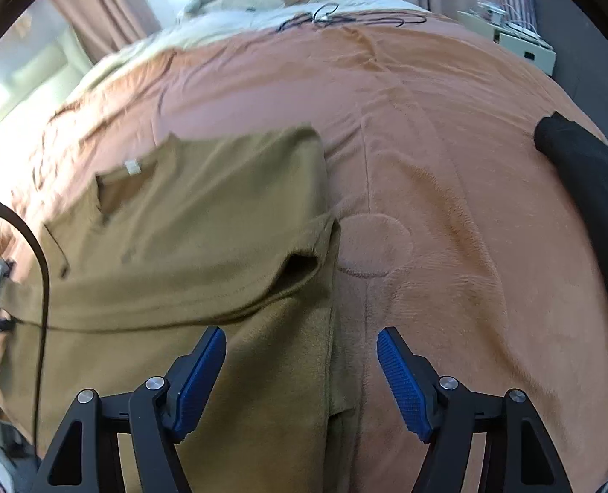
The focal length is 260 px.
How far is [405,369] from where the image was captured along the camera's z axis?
8.2cm

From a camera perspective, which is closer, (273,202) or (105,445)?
(105,445)

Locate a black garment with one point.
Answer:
[594,214]

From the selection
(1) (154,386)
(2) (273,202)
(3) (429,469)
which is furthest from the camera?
(2) (273,202)

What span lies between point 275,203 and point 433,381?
0.17m

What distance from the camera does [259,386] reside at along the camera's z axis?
0.453ft

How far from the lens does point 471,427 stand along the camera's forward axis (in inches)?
2.00

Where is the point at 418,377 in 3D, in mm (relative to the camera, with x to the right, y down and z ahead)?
(38, 42, 76)

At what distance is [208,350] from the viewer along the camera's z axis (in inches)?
3.60

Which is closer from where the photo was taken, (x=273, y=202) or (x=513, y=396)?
(x=513, y=396)

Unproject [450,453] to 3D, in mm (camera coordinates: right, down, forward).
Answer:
(36, 49, 44)

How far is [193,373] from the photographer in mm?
77

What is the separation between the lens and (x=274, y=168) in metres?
0.23

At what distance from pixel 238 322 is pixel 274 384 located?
0.157 ft

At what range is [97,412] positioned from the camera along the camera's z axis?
52 mm

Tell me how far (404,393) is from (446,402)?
0.056 ft

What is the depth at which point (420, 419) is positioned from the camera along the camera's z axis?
62mm

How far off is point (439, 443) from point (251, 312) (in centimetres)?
13.4
